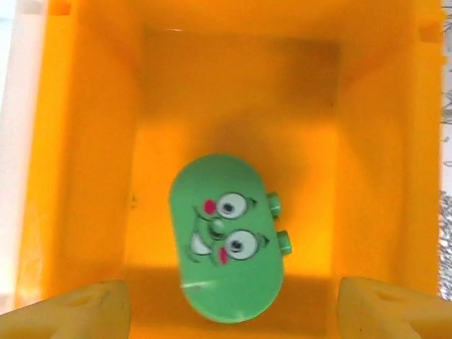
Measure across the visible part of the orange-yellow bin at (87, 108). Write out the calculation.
Real size ≈ 11.9 cm
Edge pixels: (34, 142), (440, 157)
Size in the image = √((440 - 34)² + (157 - 142)²) = 406 px
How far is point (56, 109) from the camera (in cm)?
11.4
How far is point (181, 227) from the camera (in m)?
0.148
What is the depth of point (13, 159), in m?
0.114
